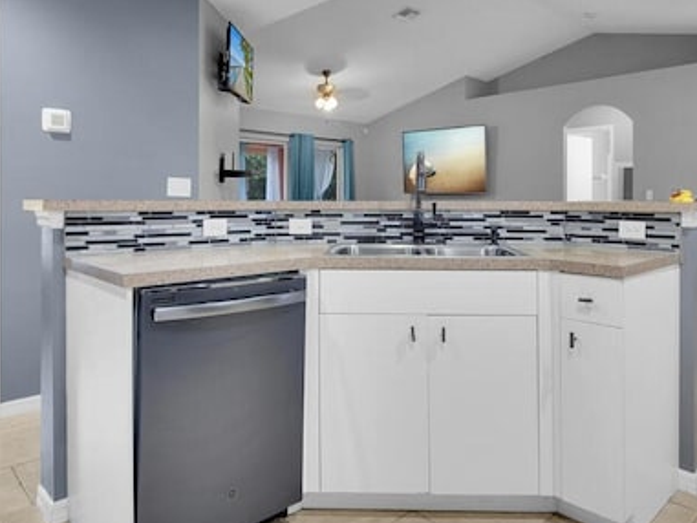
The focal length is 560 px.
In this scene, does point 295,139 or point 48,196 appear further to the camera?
point 295,139

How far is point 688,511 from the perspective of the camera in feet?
6.36

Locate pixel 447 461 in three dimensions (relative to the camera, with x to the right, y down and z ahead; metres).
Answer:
(0.33, 0.64, 1.88)

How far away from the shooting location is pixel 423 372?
1.84 metres

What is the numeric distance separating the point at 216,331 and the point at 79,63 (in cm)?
214

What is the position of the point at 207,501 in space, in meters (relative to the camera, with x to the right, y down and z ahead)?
(-0.40, 0.68, 1.71)

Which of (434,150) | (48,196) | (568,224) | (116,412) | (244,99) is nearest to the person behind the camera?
(116,412)

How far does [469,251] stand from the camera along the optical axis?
221cm

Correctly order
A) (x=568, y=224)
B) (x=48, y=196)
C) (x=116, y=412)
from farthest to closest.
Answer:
1. (x=48, y=196)
2. (x=568, y=224)
3. (x=116, y=412)

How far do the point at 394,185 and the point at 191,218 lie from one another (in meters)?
5.85

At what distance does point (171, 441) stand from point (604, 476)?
129cm

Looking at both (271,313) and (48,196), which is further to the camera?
(48,196)

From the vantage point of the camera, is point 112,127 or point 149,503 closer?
point 149,503

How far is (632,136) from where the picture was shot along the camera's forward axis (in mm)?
6003

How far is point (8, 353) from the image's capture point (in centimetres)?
294

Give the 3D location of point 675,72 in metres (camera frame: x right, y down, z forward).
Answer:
(3.28, -1.90, 5.20)

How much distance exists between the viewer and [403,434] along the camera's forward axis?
1.88 meters

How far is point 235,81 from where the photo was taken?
371 centimetres

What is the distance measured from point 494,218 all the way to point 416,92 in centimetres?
531

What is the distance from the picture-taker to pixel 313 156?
7730 millimetres

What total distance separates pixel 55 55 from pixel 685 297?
10.3 ft

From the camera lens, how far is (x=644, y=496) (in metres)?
1.82

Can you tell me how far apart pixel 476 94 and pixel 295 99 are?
7.81 feet
